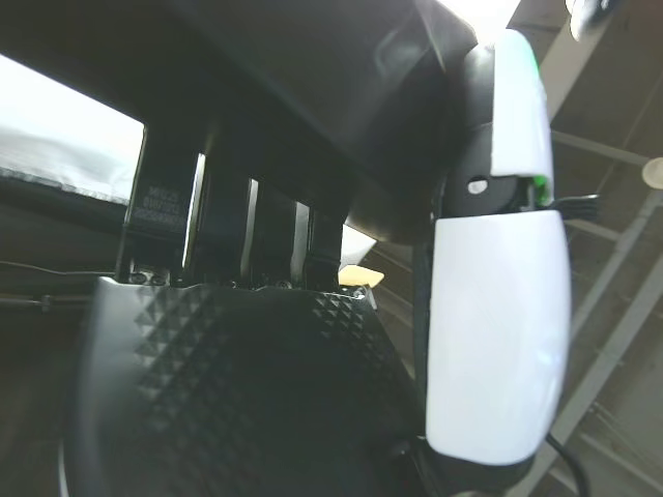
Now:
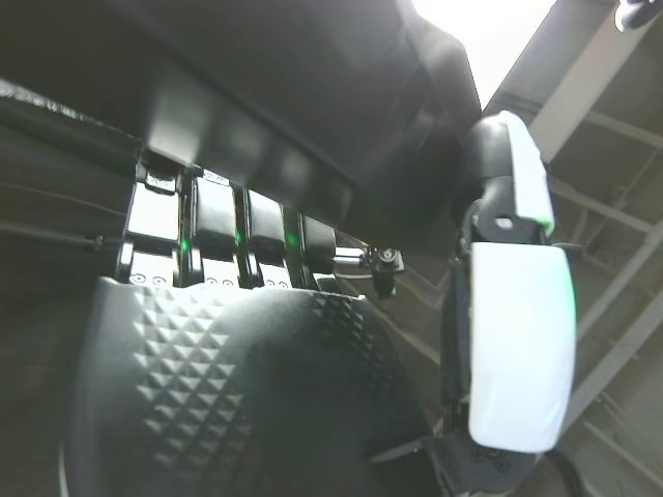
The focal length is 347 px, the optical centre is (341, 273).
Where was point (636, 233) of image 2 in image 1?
[606, 242]
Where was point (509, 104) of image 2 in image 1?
hidden
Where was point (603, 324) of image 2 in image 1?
[586, 333]
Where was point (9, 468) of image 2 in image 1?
out of view
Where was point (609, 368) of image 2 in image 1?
[597, 376]
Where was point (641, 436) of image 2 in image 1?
[637, 443]
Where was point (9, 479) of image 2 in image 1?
out of view
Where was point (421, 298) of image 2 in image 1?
[404, 322]
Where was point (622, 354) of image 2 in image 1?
[608, 362]
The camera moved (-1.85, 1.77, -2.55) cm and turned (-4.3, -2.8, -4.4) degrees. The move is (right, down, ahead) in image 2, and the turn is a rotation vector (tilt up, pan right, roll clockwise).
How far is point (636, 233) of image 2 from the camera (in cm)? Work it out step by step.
In image 1: (606, 242)
Lens distortion: too large to triangulate
Depth by eye ≈ 159.2 cm
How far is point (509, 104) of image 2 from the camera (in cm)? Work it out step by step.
In image 1: hidden, so can't triangulate
Depth by eye ≈ 162.3 cm
